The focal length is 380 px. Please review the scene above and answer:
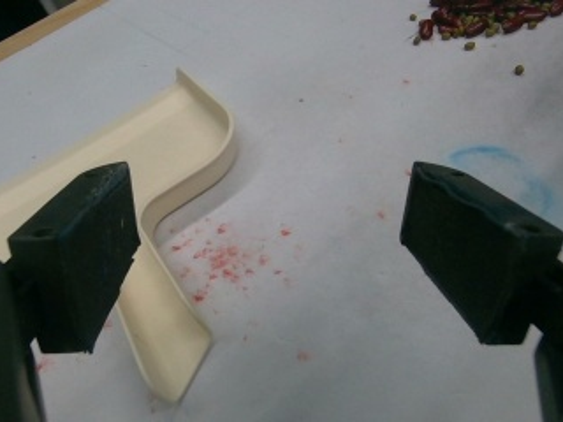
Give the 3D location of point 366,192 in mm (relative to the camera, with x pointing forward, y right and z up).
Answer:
(192, 41, 9)

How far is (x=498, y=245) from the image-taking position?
0.079m

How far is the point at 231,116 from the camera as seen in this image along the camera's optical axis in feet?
0.679

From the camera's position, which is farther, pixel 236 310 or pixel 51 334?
pixel 236 310

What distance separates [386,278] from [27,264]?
0.442ft

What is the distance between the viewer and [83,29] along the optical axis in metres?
0.344

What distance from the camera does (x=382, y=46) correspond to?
0.847ft

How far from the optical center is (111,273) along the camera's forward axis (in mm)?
88

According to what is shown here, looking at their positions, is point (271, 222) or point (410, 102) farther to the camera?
point (410, 102)

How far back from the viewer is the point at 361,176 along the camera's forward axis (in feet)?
0.650

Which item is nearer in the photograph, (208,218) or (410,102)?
(208,218)

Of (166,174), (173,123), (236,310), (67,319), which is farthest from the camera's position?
(173,123)

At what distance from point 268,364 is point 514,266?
4.02 inches

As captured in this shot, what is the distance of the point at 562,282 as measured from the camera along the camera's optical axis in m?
0.076

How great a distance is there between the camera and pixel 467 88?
22.4 centimetres

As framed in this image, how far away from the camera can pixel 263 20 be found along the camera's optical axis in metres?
0.302

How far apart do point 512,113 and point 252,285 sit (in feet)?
0.533

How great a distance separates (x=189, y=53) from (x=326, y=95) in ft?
0.405

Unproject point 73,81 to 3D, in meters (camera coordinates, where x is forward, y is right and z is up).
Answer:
(0.293, -0.168, 0.105)

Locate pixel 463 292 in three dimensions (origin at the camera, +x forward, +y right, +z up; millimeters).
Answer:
(90, 41, -18)

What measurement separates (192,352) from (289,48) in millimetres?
216

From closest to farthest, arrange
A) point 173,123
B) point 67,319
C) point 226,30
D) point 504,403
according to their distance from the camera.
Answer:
point 67,319 < point 504,403 < point 173,123 < point 226,30

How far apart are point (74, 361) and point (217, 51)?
0.230 m
